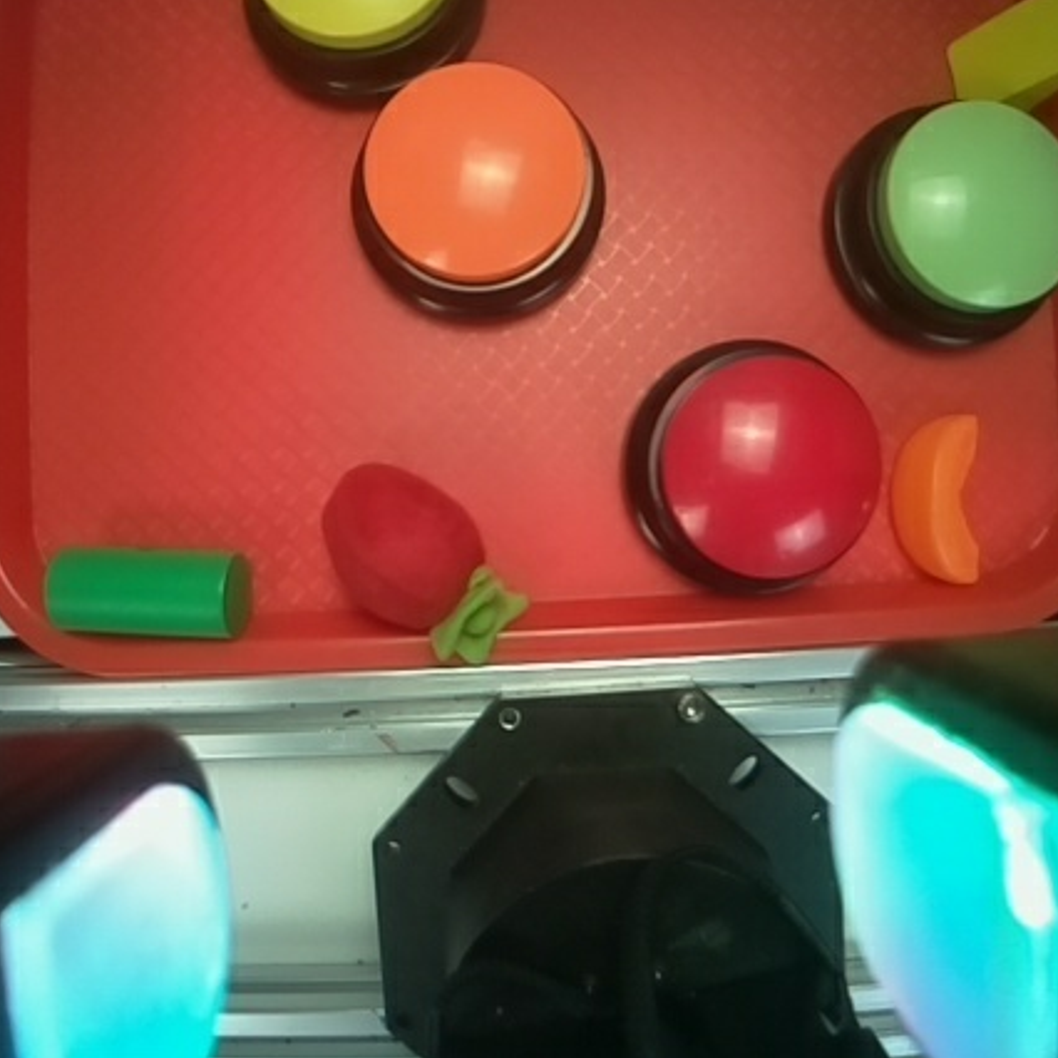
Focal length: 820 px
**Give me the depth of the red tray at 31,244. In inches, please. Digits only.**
11.5

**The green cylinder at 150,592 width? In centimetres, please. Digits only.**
2.9

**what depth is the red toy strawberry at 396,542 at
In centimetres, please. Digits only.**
26.8

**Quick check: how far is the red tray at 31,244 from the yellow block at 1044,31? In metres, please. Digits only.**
0.365

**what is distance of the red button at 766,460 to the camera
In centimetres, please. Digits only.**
26.0

